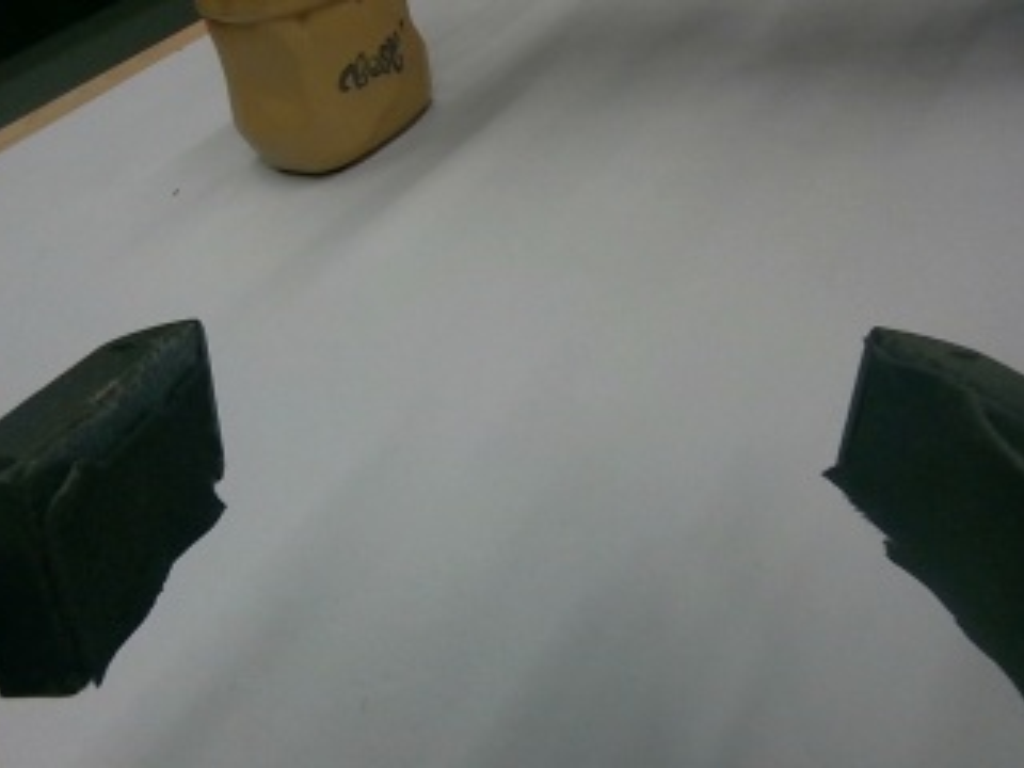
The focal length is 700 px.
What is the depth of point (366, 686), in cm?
13.6
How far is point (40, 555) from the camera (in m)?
0.064
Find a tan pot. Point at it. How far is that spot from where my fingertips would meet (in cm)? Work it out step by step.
Where the fingertips would meet: pixel (543, 423), depth ~ 11.2 cm
Tan pot: pixel (321, 56), depth ~ 24.7 cm
Forward = object depth - fingertip depth = 24.7 - 11.2 = 13.5 cm
Right of the fingertips ~ -6.6 cm
Down from the fingertips ~ -12.4 cm
Distance = sqrt(forward**2 + right**2 + down**2) = sqrt(13.5**2 + (-6.6)**2 + (-12.4)**2) = 19.5 cm
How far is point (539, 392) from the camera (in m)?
0.181
